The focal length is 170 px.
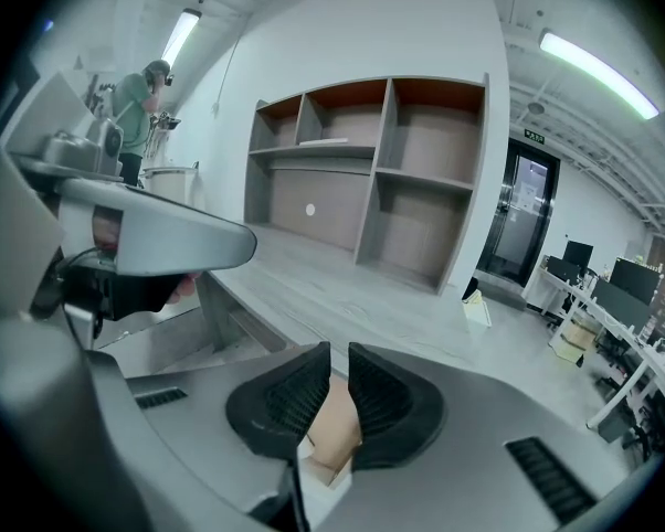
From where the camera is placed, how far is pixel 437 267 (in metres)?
0.48

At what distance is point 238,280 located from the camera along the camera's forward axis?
1.029ft

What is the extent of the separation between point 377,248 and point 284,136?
0.68 meters

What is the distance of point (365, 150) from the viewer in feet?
1.37

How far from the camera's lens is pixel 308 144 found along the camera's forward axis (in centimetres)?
47.3

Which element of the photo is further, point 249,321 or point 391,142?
point 249,321

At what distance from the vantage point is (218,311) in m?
0.75

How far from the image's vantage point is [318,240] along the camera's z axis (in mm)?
685

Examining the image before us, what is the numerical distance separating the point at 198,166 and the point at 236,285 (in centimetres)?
188.5

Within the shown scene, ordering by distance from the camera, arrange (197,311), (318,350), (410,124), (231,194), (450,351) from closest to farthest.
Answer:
1. (318,350)
2. (450,351)
3. (410,124)
4. (197,311)
5. (231,194)

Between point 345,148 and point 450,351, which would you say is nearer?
point 450,351

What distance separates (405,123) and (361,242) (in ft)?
1.38

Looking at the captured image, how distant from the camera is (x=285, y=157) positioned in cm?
66.6

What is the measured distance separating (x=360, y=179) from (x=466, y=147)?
14.00 inches

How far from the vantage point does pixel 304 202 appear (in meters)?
0.70

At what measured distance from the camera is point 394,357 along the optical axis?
3.30 inches

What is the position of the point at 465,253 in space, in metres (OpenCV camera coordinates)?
(0.407, -0.037, 0.427)

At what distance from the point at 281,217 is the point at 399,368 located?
841 mm

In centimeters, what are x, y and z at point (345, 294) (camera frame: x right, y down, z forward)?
(2.6, 5.8, 33.7)

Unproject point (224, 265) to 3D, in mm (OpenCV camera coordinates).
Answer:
(-60, 0, 84)

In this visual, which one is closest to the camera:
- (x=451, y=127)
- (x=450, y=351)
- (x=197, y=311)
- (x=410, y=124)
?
(x=450, y=351)

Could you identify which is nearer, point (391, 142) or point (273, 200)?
point (391, 142)

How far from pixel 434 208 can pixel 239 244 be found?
0.53m
